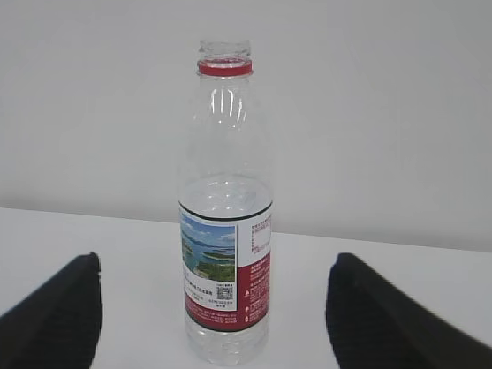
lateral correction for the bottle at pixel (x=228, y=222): Right
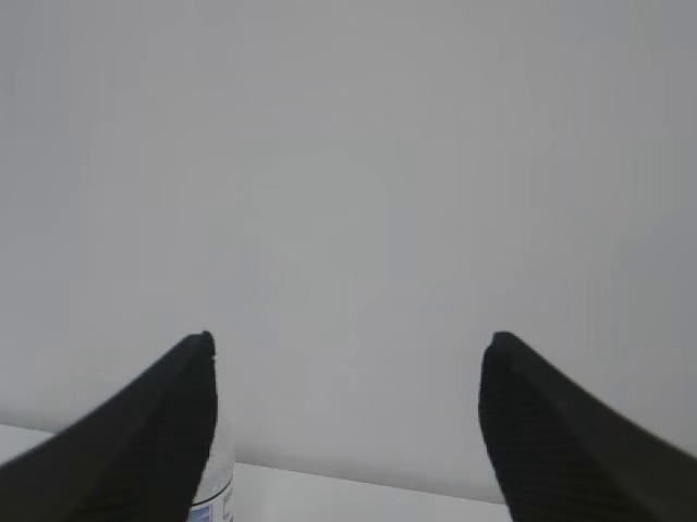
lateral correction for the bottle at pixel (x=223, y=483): Left
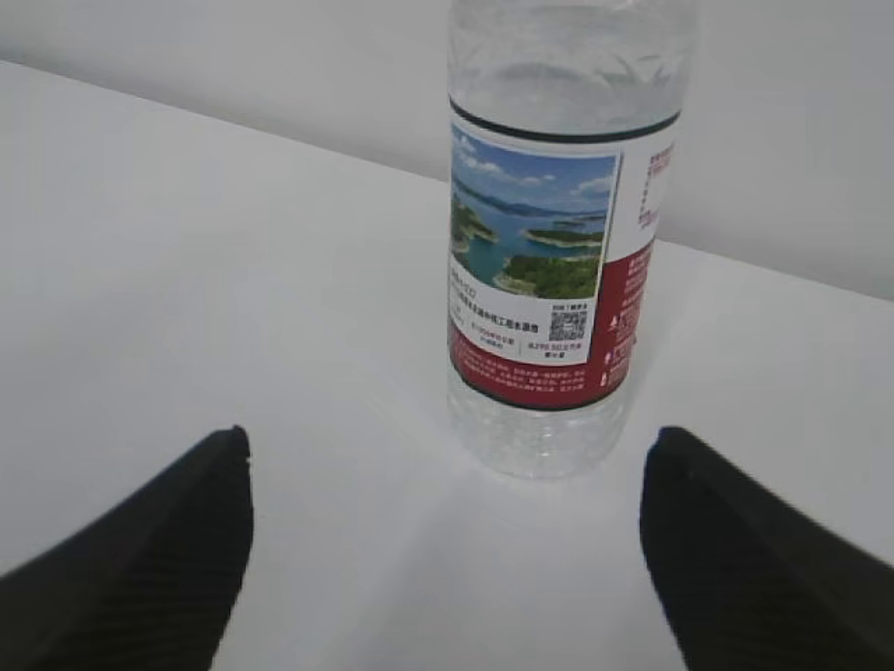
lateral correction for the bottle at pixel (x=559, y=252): Right
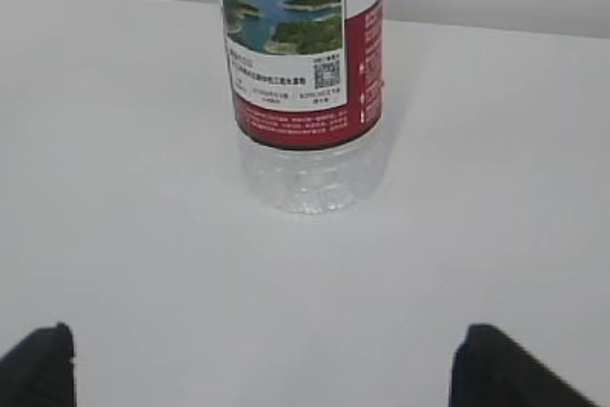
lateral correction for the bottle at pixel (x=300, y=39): Right
